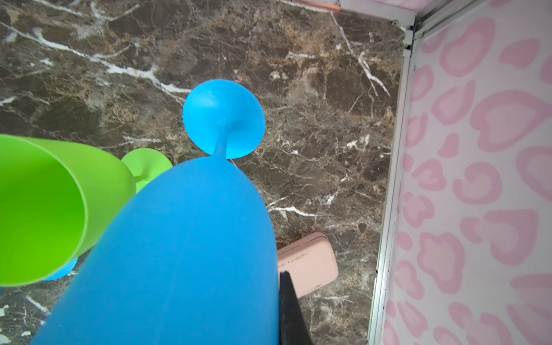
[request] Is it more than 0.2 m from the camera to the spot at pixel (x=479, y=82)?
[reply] Yes
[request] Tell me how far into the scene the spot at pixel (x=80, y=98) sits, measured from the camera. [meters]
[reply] 0.249 m
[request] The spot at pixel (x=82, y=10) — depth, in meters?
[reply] 0.241 m
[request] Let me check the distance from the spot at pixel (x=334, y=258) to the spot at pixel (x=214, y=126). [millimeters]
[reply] 255 mm
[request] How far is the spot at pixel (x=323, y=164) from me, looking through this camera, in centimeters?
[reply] 31.3 cm
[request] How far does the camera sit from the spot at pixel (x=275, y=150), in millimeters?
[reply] 298 mm
